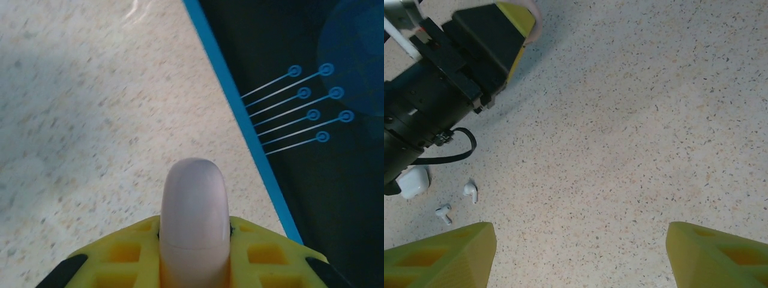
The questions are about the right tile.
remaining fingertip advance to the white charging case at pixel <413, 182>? The white charging case at pixel <413, 182> is 257 mm ahead.
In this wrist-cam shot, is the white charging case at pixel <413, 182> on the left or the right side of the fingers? It's left for the white charging case at pixel <413, 182>.
